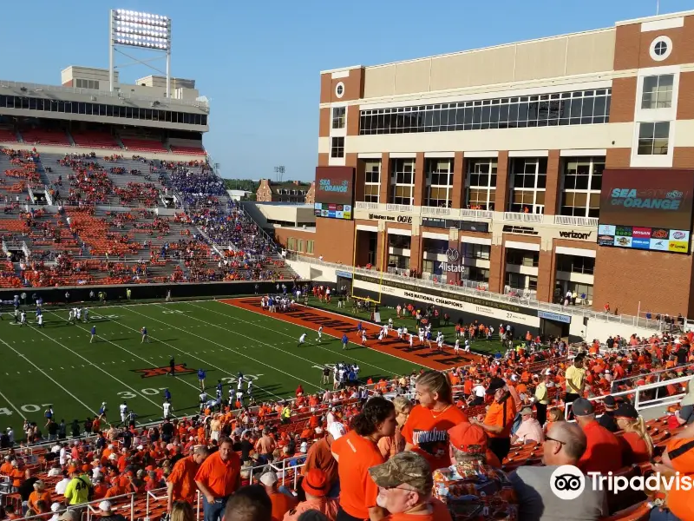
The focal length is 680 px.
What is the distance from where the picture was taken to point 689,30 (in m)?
33.2

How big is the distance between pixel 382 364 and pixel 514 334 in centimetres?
1090

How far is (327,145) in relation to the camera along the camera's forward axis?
5705cm

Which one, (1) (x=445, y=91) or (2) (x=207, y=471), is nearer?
(2) (x=207, y=471)

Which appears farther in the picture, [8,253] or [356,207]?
[356,207]

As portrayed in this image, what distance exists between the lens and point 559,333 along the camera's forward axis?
123ft

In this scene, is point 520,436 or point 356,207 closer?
point 520,436

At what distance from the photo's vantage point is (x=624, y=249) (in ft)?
116

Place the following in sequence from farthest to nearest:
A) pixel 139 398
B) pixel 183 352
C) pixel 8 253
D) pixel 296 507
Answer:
pixel 8 253, pixel 183 352, pixel 139 398, pixel 296 507

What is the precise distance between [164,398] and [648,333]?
22740 millimetres

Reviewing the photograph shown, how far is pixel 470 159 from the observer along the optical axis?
46.5 meters

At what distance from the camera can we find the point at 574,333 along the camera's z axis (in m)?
36.3

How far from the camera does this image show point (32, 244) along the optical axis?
47.4 meters

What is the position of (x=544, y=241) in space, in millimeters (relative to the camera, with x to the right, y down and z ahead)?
(11649, -1101, 39962)

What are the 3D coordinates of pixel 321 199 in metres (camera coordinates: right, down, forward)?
(-2.14, -5.12, 56.87)

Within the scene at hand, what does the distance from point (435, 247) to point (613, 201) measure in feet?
50.9

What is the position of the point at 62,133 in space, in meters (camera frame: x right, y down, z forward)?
(-27.36, -12.24, 65.76)

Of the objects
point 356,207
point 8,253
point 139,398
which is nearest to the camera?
point 139,398

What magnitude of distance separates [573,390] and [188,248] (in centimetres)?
4421

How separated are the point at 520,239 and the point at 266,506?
39.5 meters

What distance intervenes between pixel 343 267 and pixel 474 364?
27198 millimetres

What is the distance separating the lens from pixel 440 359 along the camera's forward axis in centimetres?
3323

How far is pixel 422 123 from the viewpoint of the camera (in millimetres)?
48441
